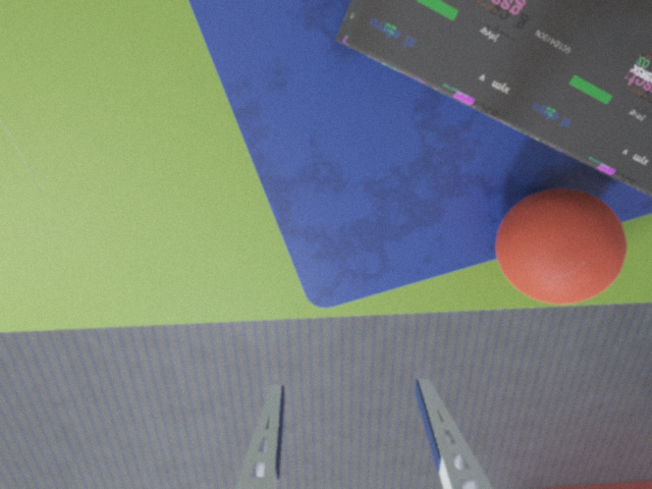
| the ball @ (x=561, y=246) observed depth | 19.0 cm. |
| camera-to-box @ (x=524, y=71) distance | 15.3 cm. |
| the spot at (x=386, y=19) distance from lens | 14.3 cm. |
